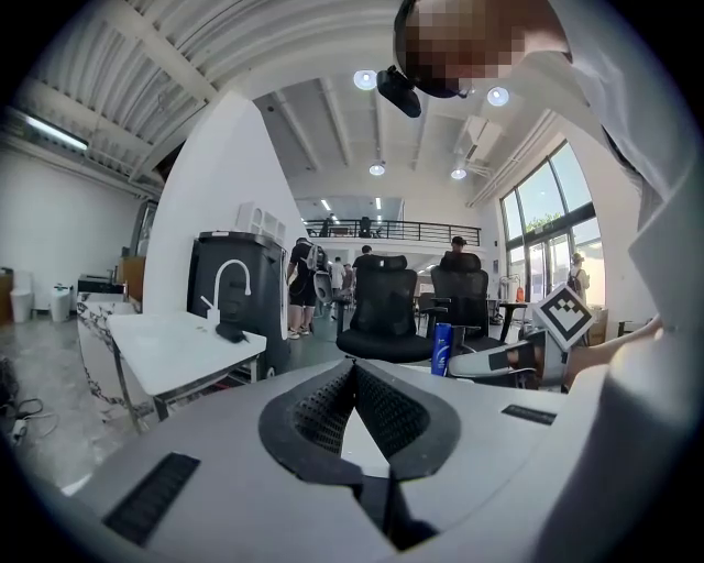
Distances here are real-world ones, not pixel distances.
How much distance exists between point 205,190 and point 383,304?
93.11 inches

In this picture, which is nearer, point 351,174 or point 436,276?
point 436,276

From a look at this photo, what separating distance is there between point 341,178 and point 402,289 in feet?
22.731

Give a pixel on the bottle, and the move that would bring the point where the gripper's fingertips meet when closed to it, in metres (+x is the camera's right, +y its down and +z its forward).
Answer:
(442, 350), offset (0.296, 0.182, 0.371)

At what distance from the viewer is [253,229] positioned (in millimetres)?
2236

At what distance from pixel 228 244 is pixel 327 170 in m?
7.283

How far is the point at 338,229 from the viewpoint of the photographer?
713.8 centimetres

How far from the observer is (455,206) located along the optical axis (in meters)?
6.219

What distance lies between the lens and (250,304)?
0.943 meters

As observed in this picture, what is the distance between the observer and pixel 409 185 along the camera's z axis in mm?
6359

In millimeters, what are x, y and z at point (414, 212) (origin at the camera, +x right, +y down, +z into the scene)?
(2666, -2775, 6427)

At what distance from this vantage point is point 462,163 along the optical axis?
4.649 m

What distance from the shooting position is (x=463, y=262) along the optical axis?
1322 millimetres

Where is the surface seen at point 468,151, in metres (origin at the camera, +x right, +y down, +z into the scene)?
(3.877, -4.222, 3.976)

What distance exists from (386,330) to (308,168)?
7711 millimetres

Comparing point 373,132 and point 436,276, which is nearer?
point 436,276

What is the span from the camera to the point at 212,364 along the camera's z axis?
392 millimetres

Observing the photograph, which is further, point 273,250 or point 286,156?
point 286,156
